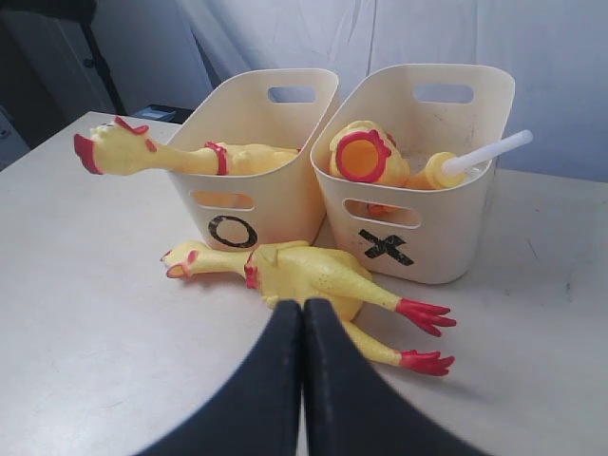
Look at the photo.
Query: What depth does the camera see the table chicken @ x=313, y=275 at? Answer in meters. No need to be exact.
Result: That's 0.45 meters.
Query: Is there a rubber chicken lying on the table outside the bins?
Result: Yes, a rubber chicken is lying on the table in front of the bins.
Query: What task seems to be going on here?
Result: Sorting toys into marked bins
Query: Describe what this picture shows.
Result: Two beige bins marked with a black circle and a black X stand on a pale table holding yellow and red toys, with a rubber chicken lying in front of them and dark gripper fingers at the bottom edge.
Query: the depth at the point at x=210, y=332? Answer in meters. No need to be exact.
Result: About 0.52 meters from the camera.
